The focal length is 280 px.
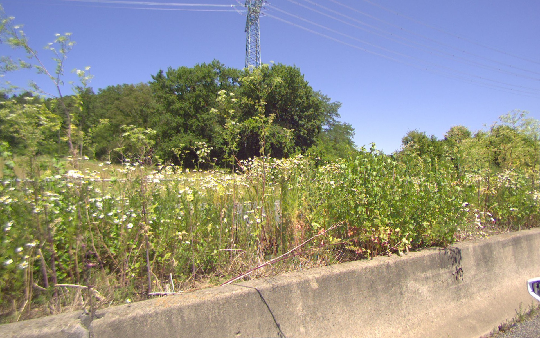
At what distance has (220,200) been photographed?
8.74 ft

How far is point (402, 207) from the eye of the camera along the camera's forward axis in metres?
3.04

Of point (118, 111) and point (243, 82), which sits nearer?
point (243, 82)

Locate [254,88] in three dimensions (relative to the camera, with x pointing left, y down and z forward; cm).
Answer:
(13, -56, 197)

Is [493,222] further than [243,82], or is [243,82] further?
[493,222]

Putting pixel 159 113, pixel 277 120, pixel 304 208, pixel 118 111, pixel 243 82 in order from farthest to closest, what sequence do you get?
1. pixel 118 111
2. pixel 277 120
3. pixel 159 113
4. pixel 304 208
5. pixel 243 82

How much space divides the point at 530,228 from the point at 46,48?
5.65m

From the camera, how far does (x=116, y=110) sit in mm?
54110

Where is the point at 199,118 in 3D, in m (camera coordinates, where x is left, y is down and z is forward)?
(10.82, -7.46, 41.15)

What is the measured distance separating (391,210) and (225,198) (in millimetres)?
1748

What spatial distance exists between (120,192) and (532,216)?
20.9m

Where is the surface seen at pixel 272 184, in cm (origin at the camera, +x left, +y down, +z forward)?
(0, 12, 247)

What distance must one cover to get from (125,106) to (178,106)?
1583 centimetres

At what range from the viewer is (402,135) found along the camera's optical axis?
4850cm

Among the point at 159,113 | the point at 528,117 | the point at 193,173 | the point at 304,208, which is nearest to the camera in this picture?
the point at 193,173

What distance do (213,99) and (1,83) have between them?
1.47 meters

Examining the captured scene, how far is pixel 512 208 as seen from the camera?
4.04 metres

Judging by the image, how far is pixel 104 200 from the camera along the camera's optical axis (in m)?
2.11

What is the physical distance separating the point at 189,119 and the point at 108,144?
34.0 m

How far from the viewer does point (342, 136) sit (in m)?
59.7

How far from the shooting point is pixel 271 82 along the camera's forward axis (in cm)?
187

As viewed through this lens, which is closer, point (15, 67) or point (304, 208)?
point (15, 67)

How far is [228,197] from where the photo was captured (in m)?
2.56
